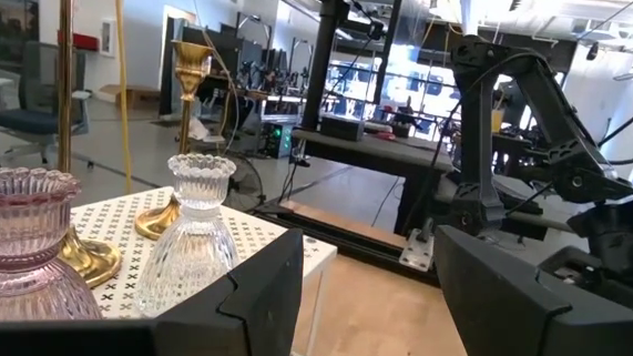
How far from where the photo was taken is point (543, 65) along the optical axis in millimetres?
480

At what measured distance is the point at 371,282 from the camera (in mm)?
565

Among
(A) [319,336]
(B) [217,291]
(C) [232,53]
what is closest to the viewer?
(B) [217,291]

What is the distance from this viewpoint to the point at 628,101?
4424 millimetres

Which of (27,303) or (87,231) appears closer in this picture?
(27,303)

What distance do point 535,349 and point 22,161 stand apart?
3.848 metres

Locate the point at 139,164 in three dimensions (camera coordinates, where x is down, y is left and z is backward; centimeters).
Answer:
(-12.9, 171.2, -354.0)

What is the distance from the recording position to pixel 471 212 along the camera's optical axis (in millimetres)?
548

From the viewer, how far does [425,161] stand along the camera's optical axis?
92.6 centimetres

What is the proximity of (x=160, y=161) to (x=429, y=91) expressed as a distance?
3.120 meters

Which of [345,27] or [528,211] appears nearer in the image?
[528,211]

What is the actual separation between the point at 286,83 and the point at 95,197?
3179mm

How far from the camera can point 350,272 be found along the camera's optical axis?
586 mm

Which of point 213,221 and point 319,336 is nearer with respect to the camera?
point 213,221

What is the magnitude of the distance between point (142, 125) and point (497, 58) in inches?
211.62

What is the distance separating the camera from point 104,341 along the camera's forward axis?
0.037 m

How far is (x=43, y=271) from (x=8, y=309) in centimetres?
1.7

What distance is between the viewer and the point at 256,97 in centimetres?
464.9

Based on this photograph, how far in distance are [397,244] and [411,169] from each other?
11.73 inches

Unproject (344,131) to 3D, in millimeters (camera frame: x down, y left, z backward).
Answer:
(-132, -80, -1015)

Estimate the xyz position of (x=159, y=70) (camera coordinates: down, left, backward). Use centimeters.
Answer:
(-156.9, 229.0, -531.2)

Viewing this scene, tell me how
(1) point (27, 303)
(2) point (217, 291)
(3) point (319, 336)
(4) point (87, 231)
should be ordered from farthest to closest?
(3) point (319, 336) > (4) point (87, 231) > (1) point (27, 303) > (2) point (217, 291)

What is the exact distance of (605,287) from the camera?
33.7 centimetres
